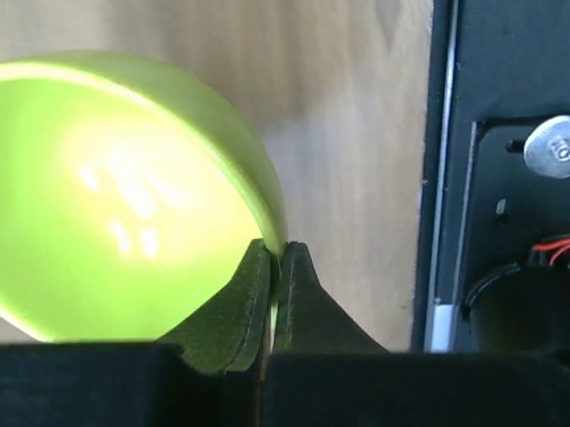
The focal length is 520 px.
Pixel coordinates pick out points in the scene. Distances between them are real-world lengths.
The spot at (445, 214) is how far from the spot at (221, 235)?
About 4.8 in.

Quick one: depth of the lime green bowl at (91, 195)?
About 7.1 in.

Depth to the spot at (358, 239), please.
About 10.5 in.

